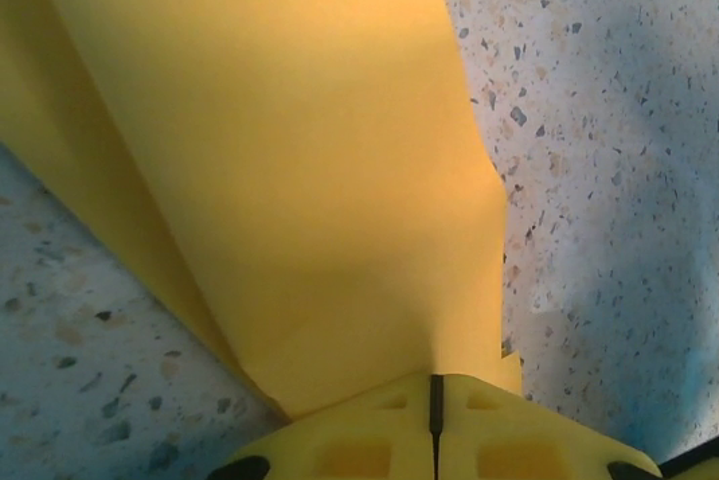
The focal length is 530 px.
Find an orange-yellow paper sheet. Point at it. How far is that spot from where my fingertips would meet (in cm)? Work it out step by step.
Where the fingertips would meet: pixel (437, 401), depth: about 9.3 cm
Orange-yellow paper sheet: pixel (234, 81), depth: about 6.6 cm
Ahead = object depth - fingertip depth = 6.6 - 9.3 = -2.7 cm
Right of the fingertips: about -2.6 cm
Down from the fingertips: about -5.0 cm
Straight-line distance = sqrt(ahead^2 + right^2 + down^2) = sqrt((-2.7)^2 + (-2.6)^2 + (-5.0)^2) = 6.2 cm
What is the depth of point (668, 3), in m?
0.143
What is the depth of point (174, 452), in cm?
6.9
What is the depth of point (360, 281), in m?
0.081
